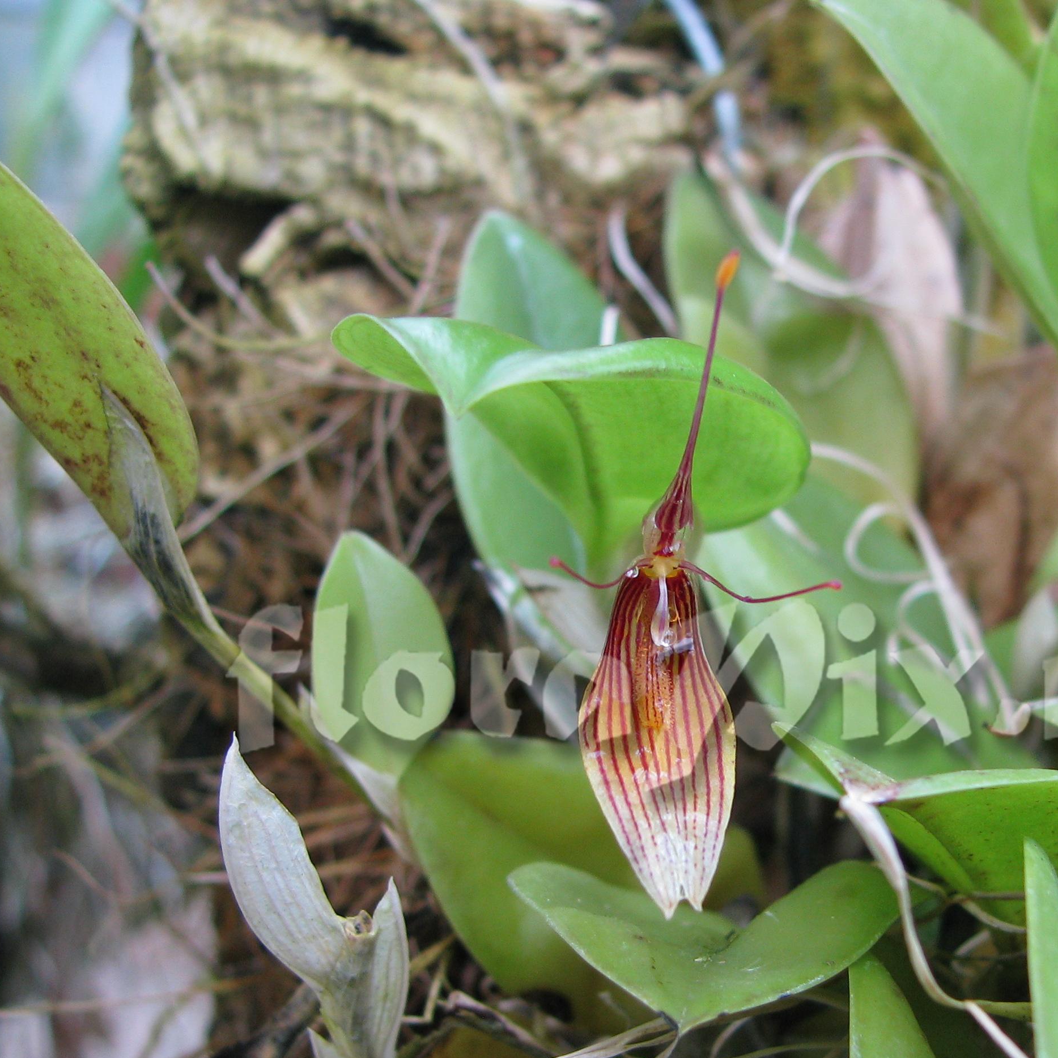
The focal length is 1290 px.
Query: how far away is the orchid flower at (663, 696) from the thick succulent leaf at (600, 419)
Result: 0.6 inches.
Query: Can you tell me which is farther away, point (903, 719) or the orchid flower at (663, 696)?
Result: Point (903, 719).
Query: the depth at the thick succulent leaf at (600, 419)?
Result: 2.8 inches.
Query: What's the straight distance from point (903, 719) over to point (632, 631)?
Result: 1.1 inches.
Query: Estimate the true distance between point (370, 600) and point (64, 400).
Result: 0.9 inches.
